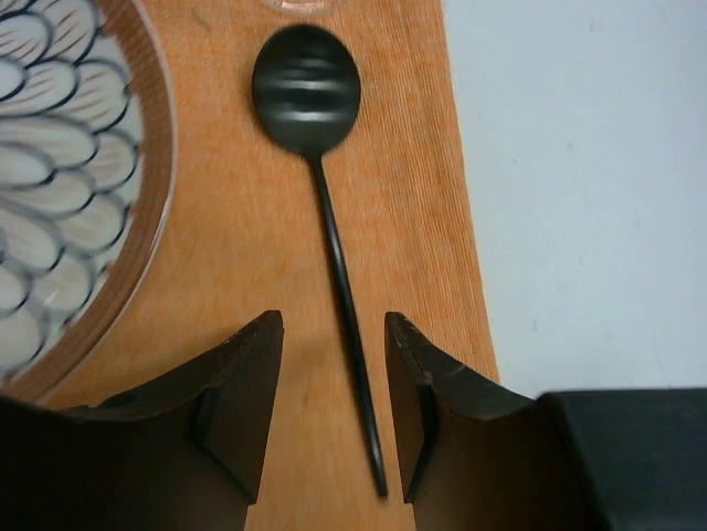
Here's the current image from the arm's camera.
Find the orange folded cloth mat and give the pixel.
<243, 220>
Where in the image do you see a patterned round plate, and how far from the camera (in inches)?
<66, 165>, 6.0 in
